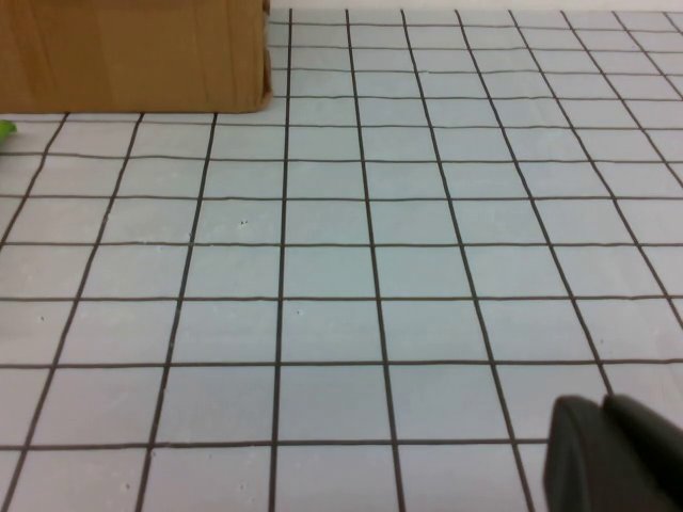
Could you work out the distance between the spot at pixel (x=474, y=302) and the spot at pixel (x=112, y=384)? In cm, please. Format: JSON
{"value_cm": 17.3}
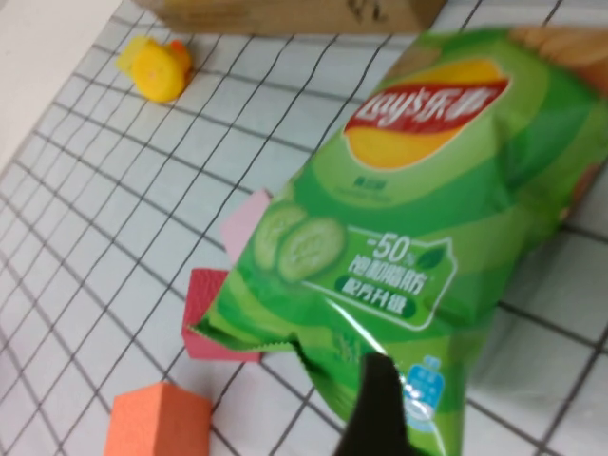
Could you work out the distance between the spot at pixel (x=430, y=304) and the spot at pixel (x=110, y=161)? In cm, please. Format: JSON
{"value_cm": 36.4}
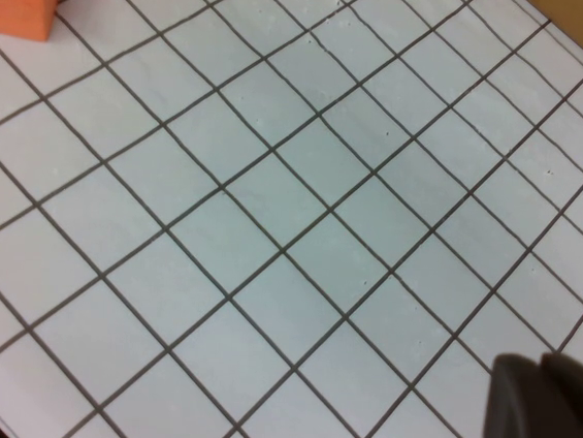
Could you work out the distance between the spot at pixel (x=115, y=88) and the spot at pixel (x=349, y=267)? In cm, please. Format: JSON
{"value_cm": 16.0}
